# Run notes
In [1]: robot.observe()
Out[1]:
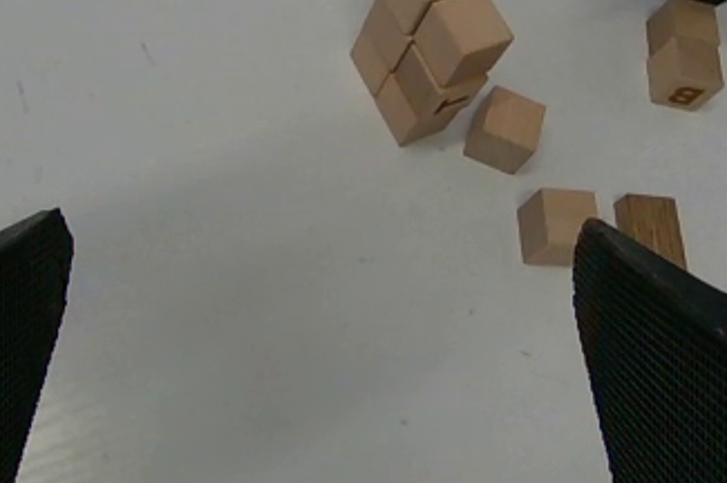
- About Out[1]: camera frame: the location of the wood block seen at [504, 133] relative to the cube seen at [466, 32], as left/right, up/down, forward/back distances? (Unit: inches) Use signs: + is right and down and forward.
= [1.0, 1.8, 2.0]
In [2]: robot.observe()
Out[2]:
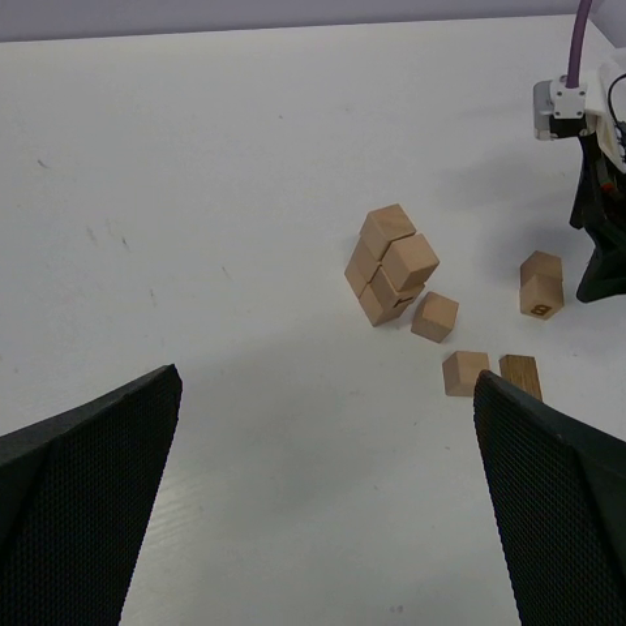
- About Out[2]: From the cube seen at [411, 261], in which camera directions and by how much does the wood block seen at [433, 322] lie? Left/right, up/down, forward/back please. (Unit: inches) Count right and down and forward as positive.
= [1.0, 1.9, 2.1]
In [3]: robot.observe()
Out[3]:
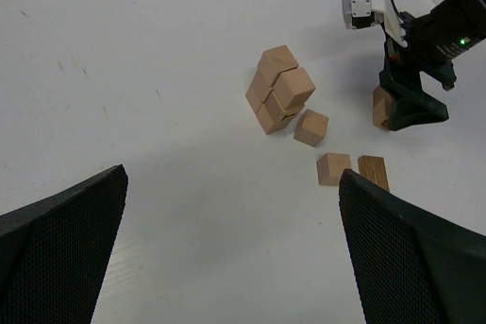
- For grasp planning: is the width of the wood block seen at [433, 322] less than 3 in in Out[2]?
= yes
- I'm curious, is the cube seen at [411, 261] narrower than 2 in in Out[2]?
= yes
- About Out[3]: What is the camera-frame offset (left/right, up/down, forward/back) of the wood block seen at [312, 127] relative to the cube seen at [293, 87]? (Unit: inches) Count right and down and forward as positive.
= [1.2, 1.6, 2.2]
